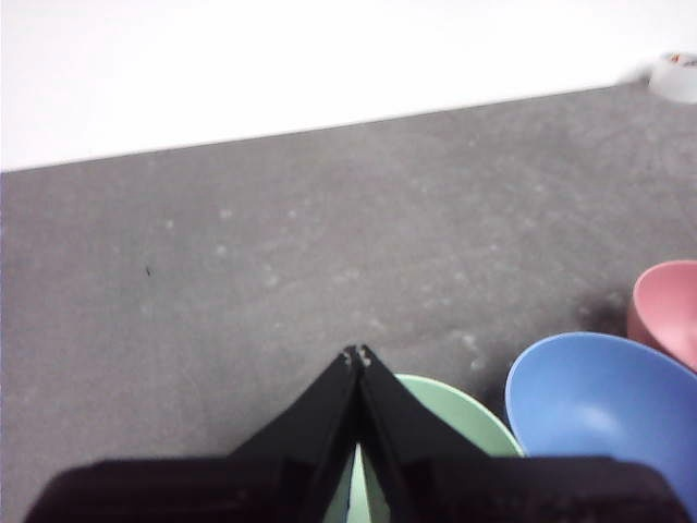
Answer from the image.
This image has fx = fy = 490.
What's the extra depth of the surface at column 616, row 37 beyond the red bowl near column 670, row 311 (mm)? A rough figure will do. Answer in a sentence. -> The surface at column 616, row 37 is farther from the camera than the red bowl near column 670, row 311 by 472 millimetres.
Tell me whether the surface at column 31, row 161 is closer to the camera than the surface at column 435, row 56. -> Yep
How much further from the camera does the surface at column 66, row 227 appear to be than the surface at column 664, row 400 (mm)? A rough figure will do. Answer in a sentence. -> The difference in camera distance, the surface at column 66, row 227 minus the surface at column 664, row 400, is 227 millimetres.
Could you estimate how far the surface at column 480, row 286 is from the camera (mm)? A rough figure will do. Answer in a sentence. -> The z-distance from the camera to the surface at column 480, row 286 is 526 millimetres.
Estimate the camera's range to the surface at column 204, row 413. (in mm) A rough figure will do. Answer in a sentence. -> The camera is separated from the surface at column 204, row 413 by 397 millimetres.
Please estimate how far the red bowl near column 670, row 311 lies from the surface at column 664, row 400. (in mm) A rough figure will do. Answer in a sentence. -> From the red bowl near column 670, row 311 to the surface at column 664, row 400 it is 136 millimetres.
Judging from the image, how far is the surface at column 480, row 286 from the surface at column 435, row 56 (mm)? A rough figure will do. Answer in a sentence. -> Measured point to point, the surface at column 480, row 286 and the surface at column 435, row 56 are 473 millimetres apart.
